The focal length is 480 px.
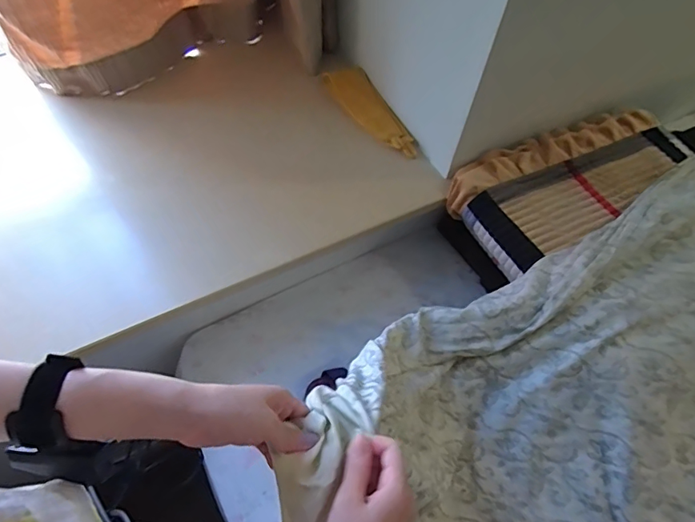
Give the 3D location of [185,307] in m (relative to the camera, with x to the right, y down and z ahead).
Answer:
(-0.258, 0.073, 0.764)

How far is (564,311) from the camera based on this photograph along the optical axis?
0.74 m

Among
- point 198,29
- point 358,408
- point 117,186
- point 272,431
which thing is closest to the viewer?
point 272,431

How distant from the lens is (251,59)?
1.11 metres

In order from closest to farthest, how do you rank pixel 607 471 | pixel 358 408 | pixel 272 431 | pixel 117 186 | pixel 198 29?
1. pixel 272 431
2. pixel 358 408
3. pixel 607 471
4. pixel 117 186
5. pixel 198 29

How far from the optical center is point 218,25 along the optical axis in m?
1.10

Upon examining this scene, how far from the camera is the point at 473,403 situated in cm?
76.3

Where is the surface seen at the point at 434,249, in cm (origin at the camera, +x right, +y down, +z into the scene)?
(18.3, -2.5, 101.5)

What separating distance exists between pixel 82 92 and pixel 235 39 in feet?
1.17

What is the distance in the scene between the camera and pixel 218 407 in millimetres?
352

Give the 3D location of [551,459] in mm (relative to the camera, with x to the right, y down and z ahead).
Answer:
(307, 300, 723)

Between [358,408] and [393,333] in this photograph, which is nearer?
[358,408]

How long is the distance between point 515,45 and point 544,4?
0.06 metres

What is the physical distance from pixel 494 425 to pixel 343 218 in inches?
16.84

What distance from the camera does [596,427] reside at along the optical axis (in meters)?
0.72

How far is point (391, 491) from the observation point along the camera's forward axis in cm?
34.5

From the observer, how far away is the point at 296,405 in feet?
1.34

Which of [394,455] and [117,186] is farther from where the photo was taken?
[117,186]

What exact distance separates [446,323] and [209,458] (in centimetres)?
44.9

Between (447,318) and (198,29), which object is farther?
(198,29)

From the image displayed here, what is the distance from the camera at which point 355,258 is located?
978mm

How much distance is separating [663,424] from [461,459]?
29.7cm

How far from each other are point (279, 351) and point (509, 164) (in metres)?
0.55
